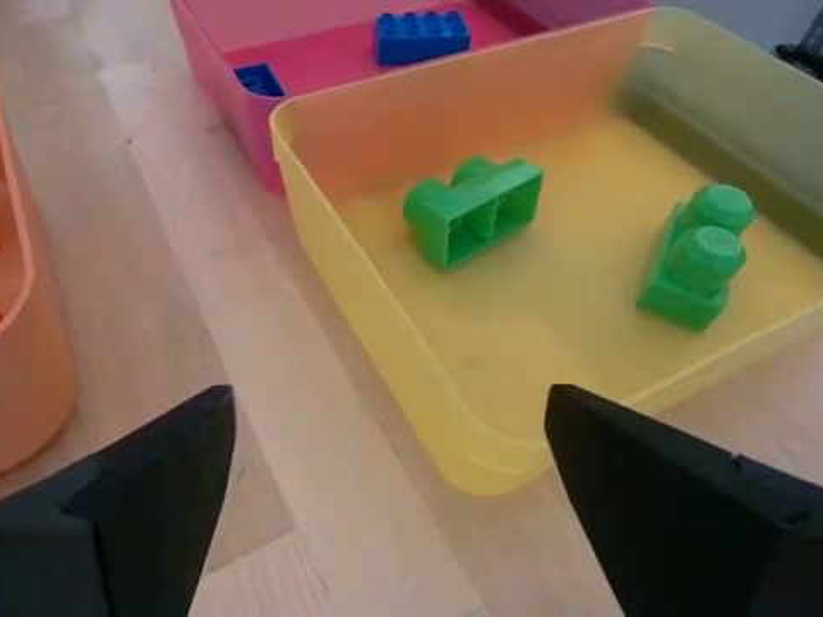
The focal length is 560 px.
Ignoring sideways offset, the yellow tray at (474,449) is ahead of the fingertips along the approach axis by 44 millimetres.
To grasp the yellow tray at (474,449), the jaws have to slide right.
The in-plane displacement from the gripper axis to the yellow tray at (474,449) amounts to 30 millimetres right and 40 millimetres down.
